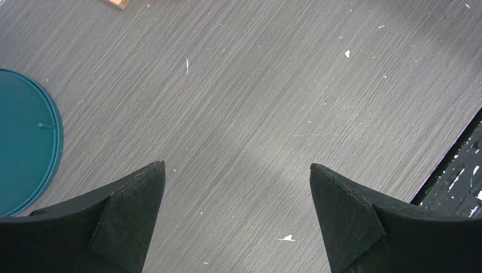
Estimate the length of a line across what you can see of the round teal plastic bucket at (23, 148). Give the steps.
Actual size: about 19.5 cm
Opposite edges: (31, 79), (31, 205)
Apparent size = 205 - 79 = 126 px
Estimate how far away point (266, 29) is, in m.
0.374
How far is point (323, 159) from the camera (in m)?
0.347
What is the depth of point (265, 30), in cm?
37.4
